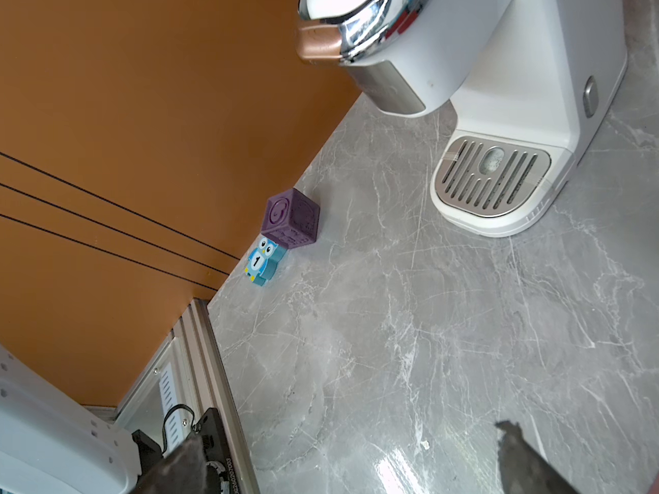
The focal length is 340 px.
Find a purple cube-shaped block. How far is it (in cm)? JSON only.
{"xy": [289, 226], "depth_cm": 44.8}
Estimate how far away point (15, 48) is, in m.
0.37
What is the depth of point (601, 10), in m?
0.24
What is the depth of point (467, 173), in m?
0.34
